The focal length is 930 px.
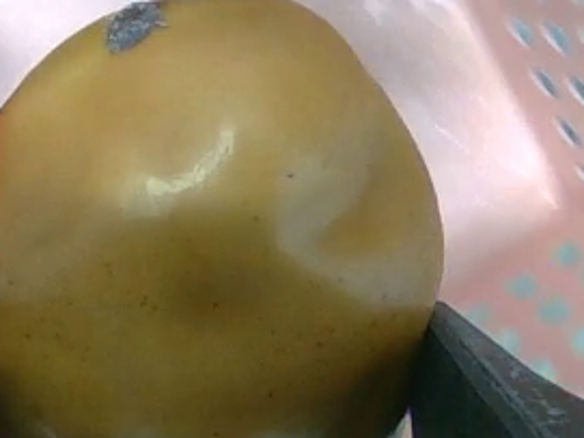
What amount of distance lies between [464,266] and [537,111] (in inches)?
1.91

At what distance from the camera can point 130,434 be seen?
114mm

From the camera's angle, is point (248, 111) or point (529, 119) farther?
point (529, 119)

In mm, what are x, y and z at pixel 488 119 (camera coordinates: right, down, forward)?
(53, -27, 255)

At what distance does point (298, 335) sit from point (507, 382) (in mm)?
25

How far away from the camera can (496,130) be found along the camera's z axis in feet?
0.841

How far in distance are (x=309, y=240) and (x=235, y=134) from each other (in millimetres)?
15

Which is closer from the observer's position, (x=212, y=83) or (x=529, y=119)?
(x=212, y=83)

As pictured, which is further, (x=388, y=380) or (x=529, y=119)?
(x=529, y=119)

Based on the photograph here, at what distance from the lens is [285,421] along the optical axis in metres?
0.116

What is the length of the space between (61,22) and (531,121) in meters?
0.125

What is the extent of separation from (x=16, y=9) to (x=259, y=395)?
0.139m

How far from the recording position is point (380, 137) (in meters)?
0.118

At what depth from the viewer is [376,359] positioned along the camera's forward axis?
4.74 inches

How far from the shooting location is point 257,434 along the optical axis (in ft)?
0.378

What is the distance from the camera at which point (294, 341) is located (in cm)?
11.2

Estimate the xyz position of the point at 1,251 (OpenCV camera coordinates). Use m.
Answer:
(-0.036, 0.004, 0.113)

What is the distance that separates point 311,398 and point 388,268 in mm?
19

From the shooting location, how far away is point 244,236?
106mm

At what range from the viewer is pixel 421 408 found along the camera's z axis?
13.5 cm

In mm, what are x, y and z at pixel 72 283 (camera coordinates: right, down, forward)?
(-26, 8, 108)
